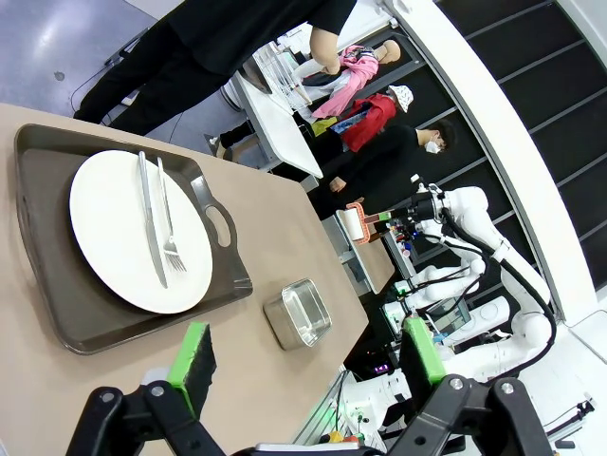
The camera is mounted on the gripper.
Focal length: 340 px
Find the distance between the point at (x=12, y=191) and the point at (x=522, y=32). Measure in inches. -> 186.1in
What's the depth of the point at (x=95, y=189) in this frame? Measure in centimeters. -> 39.4cm
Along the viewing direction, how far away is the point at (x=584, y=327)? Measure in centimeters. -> 291.9cm
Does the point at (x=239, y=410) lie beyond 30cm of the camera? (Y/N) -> Y
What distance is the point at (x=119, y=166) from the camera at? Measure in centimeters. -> 44.8cm
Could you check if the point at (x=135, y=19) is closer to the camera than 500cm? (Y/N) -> Y
